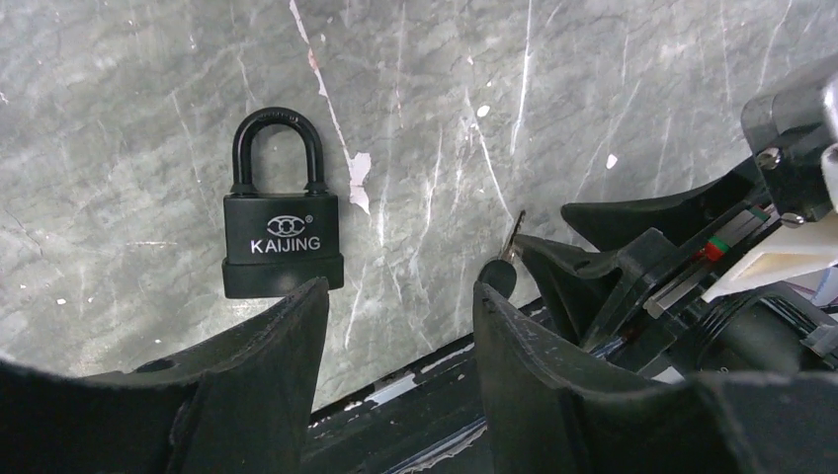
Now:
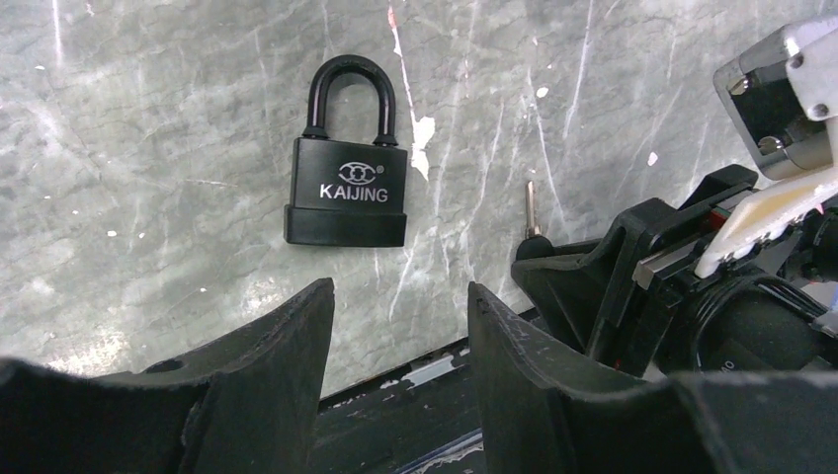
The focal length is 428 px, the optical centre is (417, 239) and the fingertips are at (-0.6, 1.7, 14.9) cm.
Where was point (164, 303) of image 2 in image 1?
[122, 357]
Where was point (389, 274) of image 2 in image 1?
[341, 306]
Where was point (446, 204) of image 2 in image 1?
[391, 234]
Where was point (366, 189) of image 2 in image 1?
[296, 239]
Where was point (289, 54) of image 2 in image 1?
[210, 112]
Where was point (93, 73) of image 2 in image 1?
[17, 157]
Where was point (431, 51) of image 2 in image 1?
[358, 87]
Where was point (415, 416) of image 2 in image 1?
[383, 431]
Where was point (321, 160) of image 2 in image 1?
[249, 218]
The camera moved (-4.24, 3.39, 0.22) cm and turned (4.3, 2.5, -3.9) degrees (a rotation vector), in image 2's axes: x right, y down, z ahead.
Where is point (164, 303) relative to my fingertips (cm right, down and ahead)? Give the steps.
Match in image 1: (122, 357)
Lens distortion: small
Corrected for the turn = (122, 357) rotated by (-4.3, -2.5, 3.9) degrees = (77, 374)
Disparity in x = 77 - 164 = -87 px
Pixels from centre = 77 - 417 = -340 px
Depth = (focal length · move right - pixels from centre · move ahead) / disparity = (428 · (-4.24) - (-340) · 0.22) / (-87) = (-1814.72 - (-74.8)) / (-87) = -1739.92 / (-87) = 20.0 cm
Right of the camera ≈ -12.0 cm
Down from the camera ≈ 3.0 cm
From the fingertips = (right, down, depth) - fingertips = (-12.0, 3.0, 20.0) - (-0.6, 1.7, 14.9) = (-11.4, 1.3, 5.1) cm
Between the fingers? no
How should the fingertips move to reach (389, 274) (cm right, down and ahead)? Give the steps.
Match in image 1: (341, 306)
Lens distortion: small
Corrected for the turn = (341, 306) rotated by (-4.3, -2.5, 3.9) degrees = (315, 334)
Disparity in x = 315 - 389 = -74 px
Pixels from centre = 315 - 417 = -102 px
Depth = (focal length · move right - pixels from centre · move ahead) / disparity = (428 · (-4.24) - (-102) · 0.22) / (-74) = (-1814.72 - (-22.44)) / (-74) = -1792.28 / (-74) = 24.2 cm
Right of the camera = (x - centre x) · depth / focal length = (389 - 417) · 24.2 / 428 = -1.6 cm
Down from the camera = (y - centre y) · depth / focal length = (274 - 239) · 24.2 / 428 = 2.0 cm
From the fingertips = (right, down, depth) - fingertips = (-1.6, 2.0, 24.2) - (-0.6, 1.7, 14.9) = (-1.0, 0.3, 9.3) cm
Between the fingers? no
